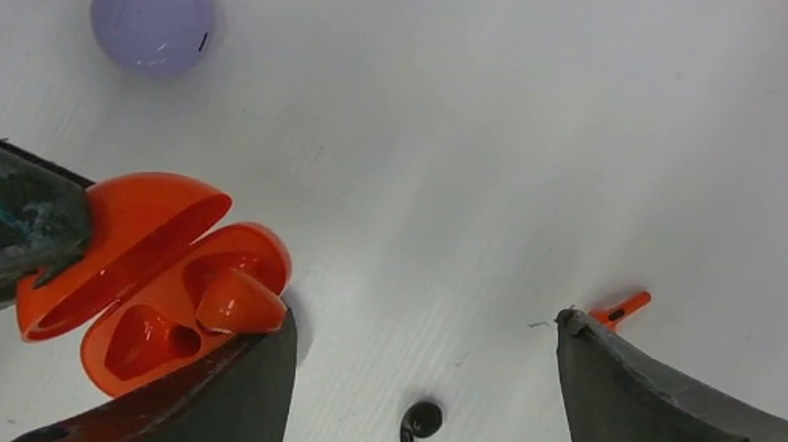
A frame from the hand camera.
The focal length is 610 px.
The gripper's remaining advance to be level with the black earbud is 1.1 in.
